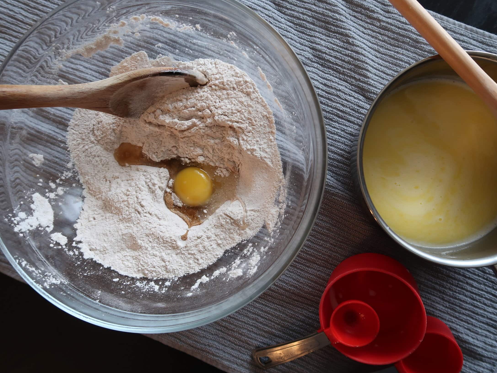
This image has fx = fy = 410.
The photo places the red measuring cup at (x=379, y=298) at a depth of 361 millimeters.
In this image, the depth of the melted butter at (x=438, y=164) is roughly 349 millimeters.
The camera sees the white flour at (x=141, y=190) at a depth of 345 millimeters.
